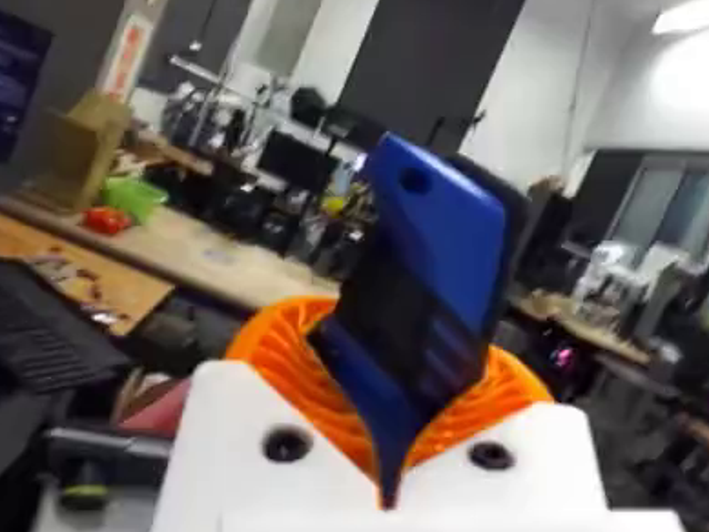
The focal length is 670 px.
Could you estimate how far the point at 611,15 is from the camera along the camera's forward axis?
6325 mm

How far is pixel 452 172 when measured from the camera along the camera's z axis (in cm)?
16.4

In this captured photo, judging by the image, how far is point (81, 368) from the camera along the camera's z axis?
0.971 metres

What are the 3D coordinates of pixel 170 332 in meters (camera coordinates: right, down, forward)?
(-0.753, 0.272, 2.744)

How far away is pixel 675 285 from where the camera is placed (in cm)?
439.1

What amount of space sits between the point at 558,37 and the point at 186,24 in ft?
11.564

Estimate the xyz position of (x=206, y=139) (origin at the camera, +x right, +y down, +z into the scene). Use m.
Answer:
(-1.062, -0.914, 4.811)

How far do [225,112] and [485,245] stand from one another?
5003 millimetres

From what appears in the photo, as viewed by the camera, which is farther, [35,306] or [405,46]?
[405,46]

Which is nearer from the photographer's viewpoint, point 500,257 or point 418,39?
point 500,257

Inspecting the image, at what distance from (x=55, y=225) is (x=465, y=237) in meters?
2.147

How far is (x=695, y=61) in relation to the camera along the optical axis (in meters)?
5.716

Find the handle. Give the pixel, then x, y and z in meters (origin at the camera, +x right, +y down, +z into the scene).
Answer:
(421,268), at (0.017, 0.001, 0.167)

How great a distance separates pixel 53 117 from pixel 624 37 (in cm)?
577.8

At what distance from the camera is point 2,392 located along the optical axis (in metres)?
0.876

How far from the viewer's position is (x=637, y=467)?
4031 mm

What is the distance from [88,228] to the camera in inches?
86.89

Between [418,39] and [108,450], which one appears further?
[418,39]
